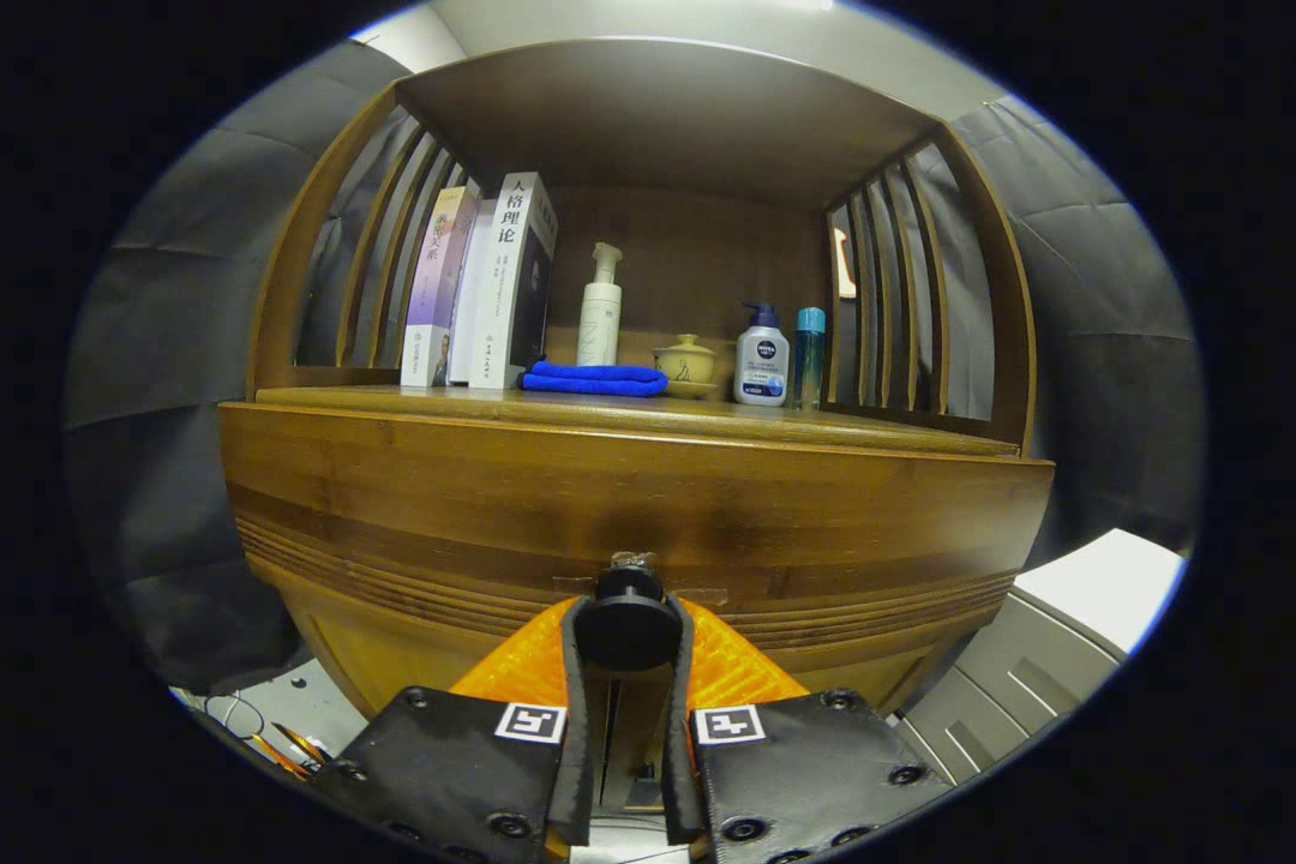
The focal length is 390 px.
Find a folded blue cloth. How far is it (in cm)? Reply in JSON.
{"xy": [595, 379], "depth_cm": 35.3}
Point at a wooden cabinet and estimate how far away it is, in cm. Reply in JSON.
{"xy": [629, 503], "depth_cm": 17.8}
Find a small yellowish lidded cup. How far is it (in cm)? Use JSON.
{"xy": [687, 363], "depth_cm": 41.8}
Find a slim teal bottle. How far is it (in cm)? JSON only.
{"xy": [809, 355], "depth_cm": 42.5}
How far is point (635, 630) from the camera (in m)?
0.123
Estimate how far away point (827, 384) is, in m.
0.489
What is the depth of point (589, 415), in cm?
18.2
